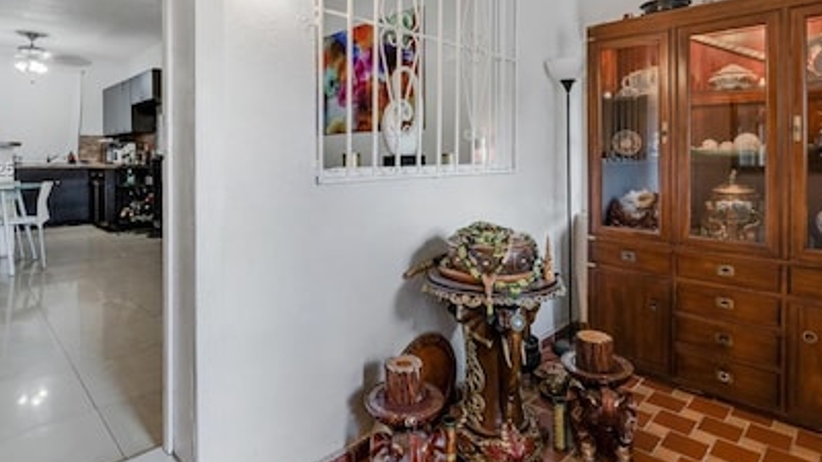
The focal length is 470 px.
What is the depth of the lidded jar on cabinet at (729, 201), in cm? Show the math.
Opposite edges: (734, 169), (733, 241)
Physical span: about 34.8 cm
Span in pixels = sqrt((734 - 733)^2 + (241 - 169)^2) = 72 px
Distance = focal length * physical span / span in pixels = 470 * 34.8 / 72 = 227.2 cm
